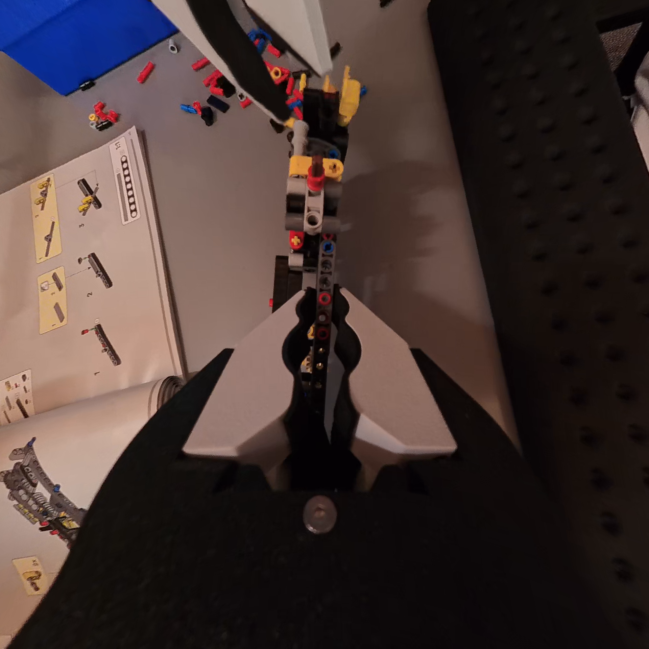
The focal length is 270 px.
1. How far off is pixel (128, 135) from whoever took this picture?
roughly 27.3 centimeters
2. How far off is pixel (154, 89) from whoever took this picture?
roughly 28.3 centimeters
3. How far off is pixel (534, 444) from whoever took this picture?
roughly 16.2 centimeters
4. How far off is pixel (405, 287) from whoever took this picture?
roughly 20.3 centimeters
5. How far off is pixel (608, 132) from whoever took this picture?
roughly 17.2 centimeters
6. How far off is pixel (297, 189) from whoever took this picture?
roughly 11.8 centimeters
